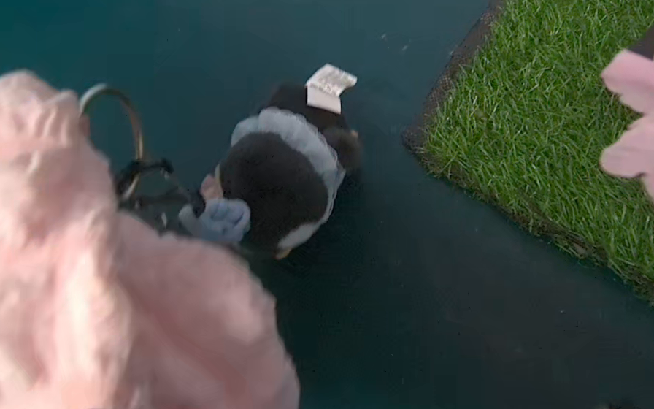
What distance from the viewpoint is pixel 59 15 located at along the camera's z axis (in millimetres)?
528

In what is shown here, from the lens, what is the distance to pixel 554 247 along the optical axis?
0.303 meters

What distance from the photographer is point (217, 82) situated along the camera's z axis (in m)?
0.429

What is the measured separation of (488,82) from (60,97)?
315 mm

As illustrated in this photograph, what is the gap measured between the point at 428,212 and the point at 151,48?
0.311m

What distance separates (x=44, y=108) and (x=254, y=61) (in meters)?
0.332

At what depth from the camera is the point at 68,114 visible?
11.7 cm

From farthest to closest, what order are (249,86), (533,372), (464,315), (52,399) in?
(249,86) → (464,315) → (533,372) → (52,399)

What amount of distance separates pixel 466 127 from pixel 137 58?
0.315m

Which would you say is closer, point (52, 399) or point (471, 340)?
point (52, 399)

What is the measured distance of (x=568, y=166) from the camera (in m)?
0.317

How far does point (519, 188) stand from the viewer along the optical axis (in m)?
0.319

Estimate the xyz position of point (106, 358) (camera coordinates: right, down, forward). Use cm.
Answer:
(-4.4, 2.8, 10.2)

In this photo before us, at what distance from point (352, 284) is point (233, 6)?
0.300 m

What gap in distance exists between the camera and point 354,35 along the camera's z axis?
42.4 cm

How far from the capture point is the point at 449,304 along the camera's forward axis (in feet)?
0.983

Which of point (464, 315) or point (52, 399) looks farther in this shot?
point (464, 315)

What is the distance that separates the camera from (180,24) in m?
0.480

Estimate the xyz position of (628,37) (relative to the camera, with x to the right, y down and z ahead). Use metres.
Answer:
(0.226, -0.117, 0.355)

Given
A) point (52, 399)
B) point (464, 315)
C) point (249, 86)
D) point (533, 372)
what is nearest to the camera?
point (52, 399)

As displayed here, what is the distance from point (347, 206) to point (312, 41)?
16.3 centimetres

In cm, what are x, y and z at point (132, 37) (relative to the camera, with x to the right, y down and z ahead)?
(-19.3, -15.6, 48.4)

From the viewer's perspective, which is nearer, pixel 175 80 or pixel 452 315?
pixel 452 315
